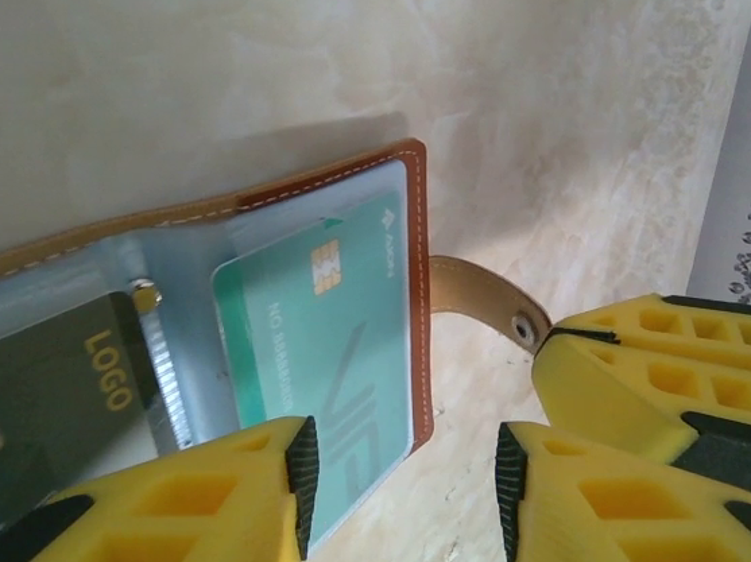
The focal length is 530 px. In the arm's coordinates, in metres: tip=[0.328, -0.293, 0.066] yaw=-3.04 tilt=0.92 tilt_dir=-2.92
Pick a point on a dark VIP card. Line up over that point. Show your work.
Dark VIP card: at (69, 387)
Going straight down, the gripper lands at: (279, 376)
Error right in the image ≈ -0.037 m
Error up in the image ≈ 0.015 m, after correcting for the viewing angle (in raw pixels, the point is below the landing spot)
Image right, in the arm's axes = (cos(yaw), sin(yaw)) = (cos(-3.04), sin(-3.04)) = (-0.995, -0.101)
Image up, in the arm's axes = (-sin(yaw), cos(yaw)) = (0.101, -0.995)
Move = error right × image right + error up × image up = -0.037 × (-0.995, -0.101) + 0.015 × (0.101, -0.995) = (0.038, -0.011) m
Target = tip + move = (0.328, -0.293) + (0.038, -0.011) = (0.366, -0.304) m
Distance to move = √(0.038² + (-0.011)²) = 0.040 m
Lined up to begin with (within 0.02 m)? 0.040 ≥ 0.02, so no
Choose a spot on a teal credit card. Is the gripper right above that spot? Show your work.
Teal credit card: at (312, 306)
Going straight down, the gripper lands at: (279, 376)
Error right in the image ≈ 0.010 m
Error up in the image ≈ 0.012 m
Image right, in the arm's axes = (cos(yaw), sin(yaw)) = (cos(-3.04), sin(-3.04)) = (-0.995, -0.101)
Image up, in the arm's axes = (-sin(yaw), cos(yaw)) = (0.101, -0.995)
Move = error right × image right + error up × image up = 0.010 × (-0.995, -0.101) + 0.012 × (0.101, -0.995) = (-0.009, -0.013) m
Target = tip + move = (0.328, -0.293) + (-0.009, -0.013) = (0.319, -0.306) m
Distance to move = √((-0.009)² + (-0.013)²) = 0.016 m
Lined up (within 0.02 m)? 0.016 < 0.02, so yes
